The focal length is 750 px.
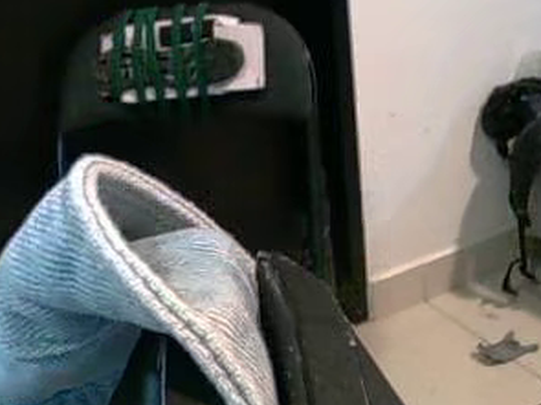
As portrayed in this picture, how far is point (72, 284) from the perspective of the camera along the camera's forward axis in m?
0.08

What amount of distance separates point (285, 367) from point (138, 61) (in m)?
1.05

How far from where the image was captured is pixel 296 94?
3.584ft

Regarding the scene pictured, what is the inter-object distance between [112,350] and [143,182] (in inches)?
0.88

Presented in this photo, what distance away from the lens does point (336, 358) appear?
0.08m

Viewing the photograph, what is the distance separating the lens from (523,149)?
1406 mm

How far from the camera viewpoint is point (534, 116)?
1.41 m

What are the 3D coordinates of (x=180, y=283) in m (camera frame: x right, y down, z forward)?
(-0.010, 0.009, 0.085)

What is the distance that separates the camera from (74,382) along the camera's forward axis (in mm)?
100

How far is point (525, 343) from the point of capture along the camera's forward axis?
1.44 m

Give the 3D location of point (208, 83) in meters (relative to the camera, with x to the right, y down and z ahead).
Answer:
(-0.092, -0.176, 1.087)

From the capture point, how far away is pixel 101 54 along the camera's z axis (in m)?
1.10

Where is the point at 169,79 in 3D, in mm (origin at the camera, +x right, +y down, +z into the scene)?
(-150, -183, 1087)

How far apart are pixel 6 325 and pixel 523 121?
57.03 inches

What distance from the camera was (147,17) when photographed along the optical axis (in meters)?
1.10

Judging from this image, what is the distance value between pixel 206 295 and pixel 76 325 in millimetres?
20

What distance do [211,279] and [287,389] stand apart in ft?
0.05
